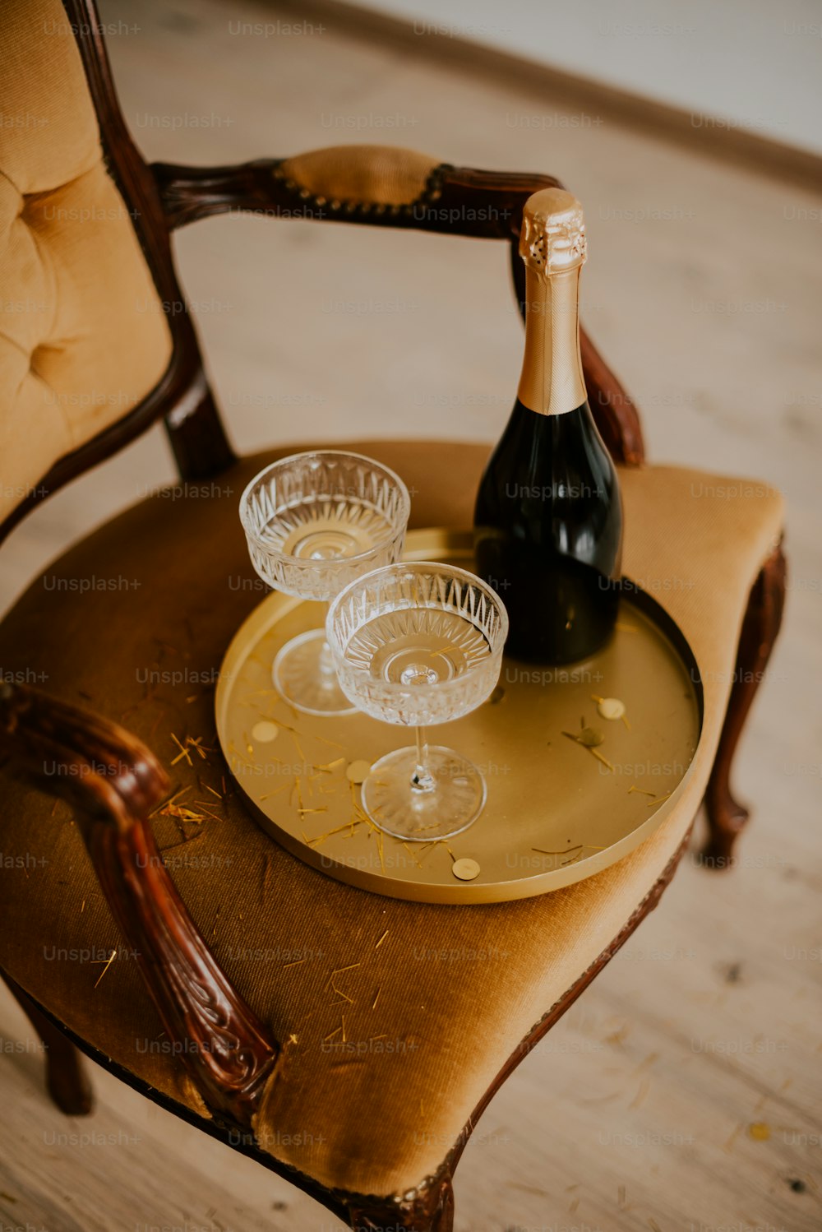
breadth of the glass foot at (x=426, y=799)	6.8 centimetres
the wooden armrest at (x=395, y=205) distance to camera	108.1 centimetres
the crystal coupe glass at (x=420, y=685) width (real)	8.7 centimetres
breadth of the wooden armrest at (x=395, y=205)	4.8 centimetres
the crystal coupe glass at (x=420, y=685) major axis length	15.5 centimetres
